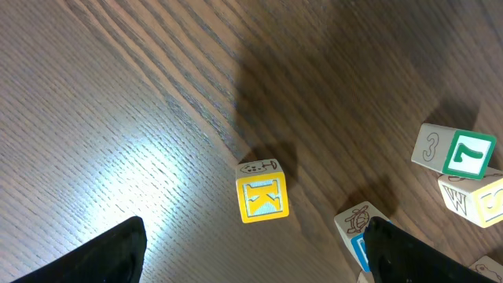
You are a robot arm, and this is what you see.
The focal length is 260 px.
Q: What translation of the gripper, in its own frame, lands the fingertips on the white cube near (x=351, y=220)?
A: 7.1 centimetres to the right, 5.9 centimetres down, 6.9 centimetres forward
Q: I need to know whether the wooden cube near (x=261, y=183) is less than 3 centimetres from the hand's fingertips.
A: No
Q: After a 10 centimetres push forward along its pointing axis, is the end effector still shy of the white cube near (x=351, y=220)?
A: No
